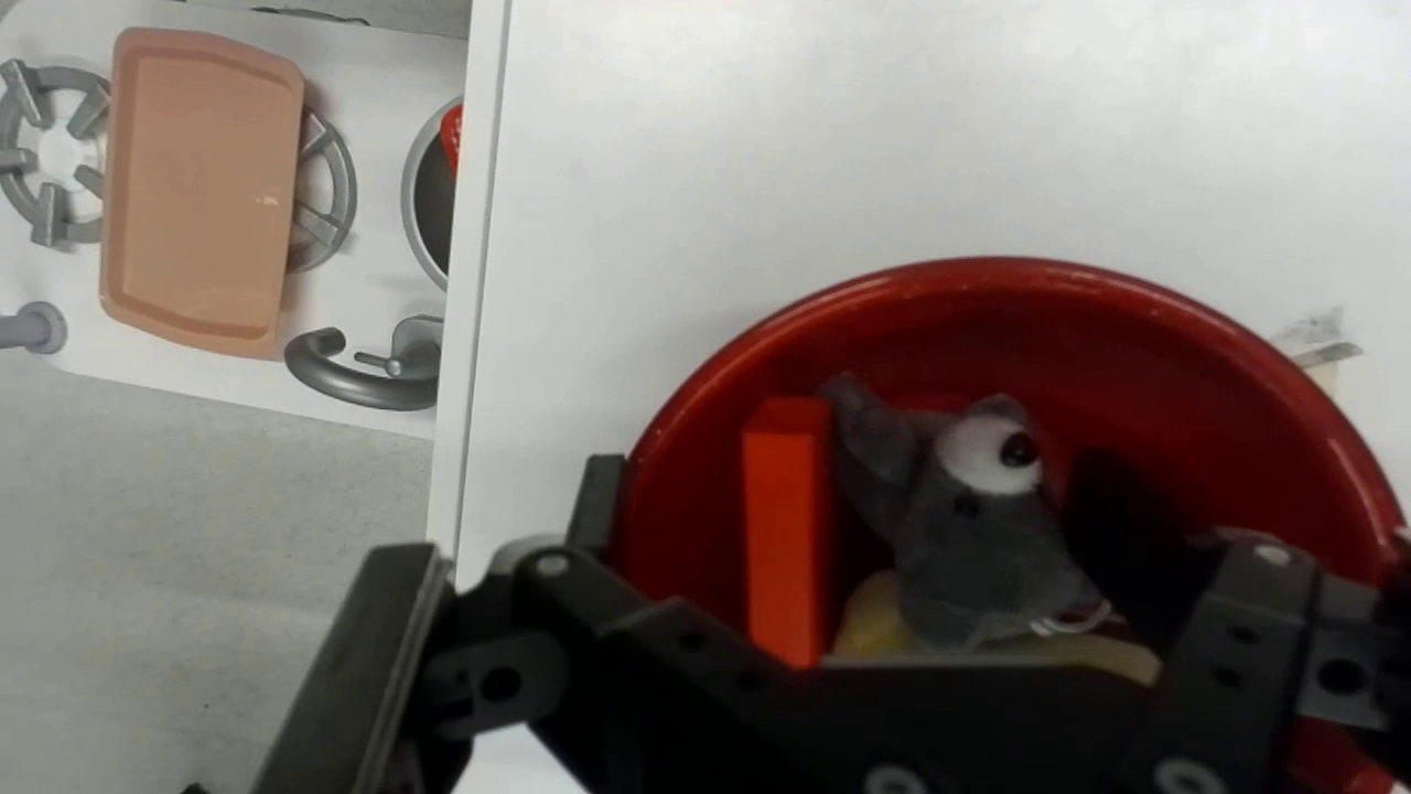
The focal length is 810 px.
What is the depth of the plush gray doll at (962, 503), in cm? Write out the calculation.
Physical span ≈ 3.8 cm
Edge pixels: (881, 538), (1043, 469)
Apparent span = √((1043 - 881)² + (538 - 469)²) = 176 px
Distance from the camera = focal length × physical span / apparent span = 810 × 3.8 / 176 = 17.5 cm
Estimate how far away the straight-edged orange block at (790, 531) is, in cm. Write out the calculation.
Physical span ≈ 1.9 cm
Edge pixels: (743, 532), (829, 531)
Apparent span = √((829 - 743)² + (532 - 531)²) = 86 px
Distance from the camera = focal length × physical span / apparent span = 810 × 1.9 / 86 = 17.9 cm
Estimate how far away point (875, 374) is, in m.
0.188
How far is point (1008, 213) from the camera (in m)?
0.199
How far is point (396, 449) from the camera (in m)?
1.131
